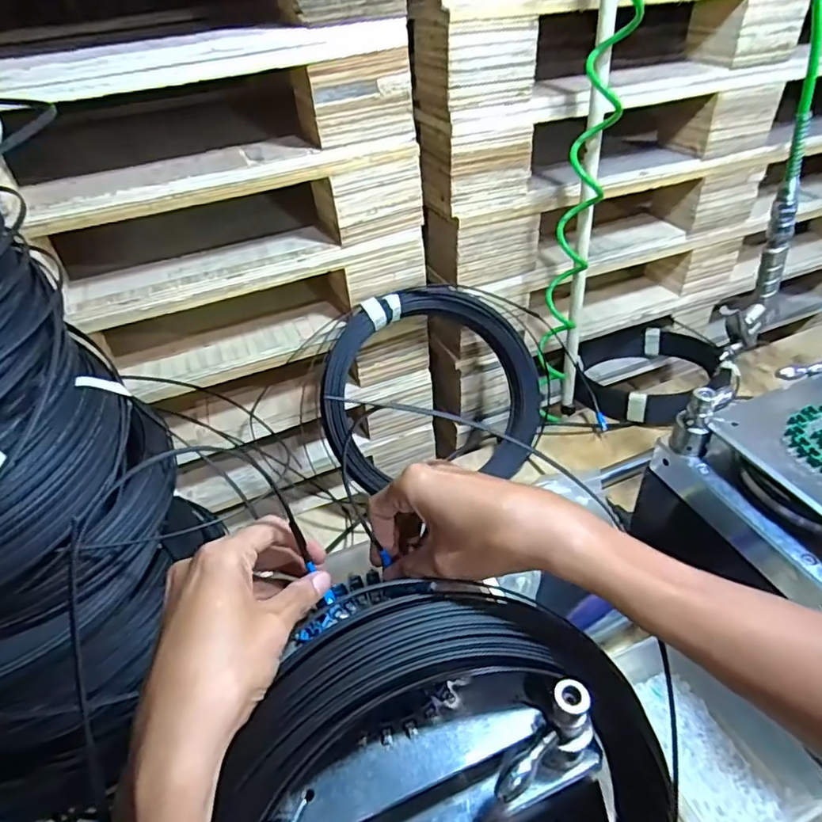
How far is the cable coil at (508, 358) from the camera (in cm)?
79.9
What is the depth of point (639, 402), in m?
0.945
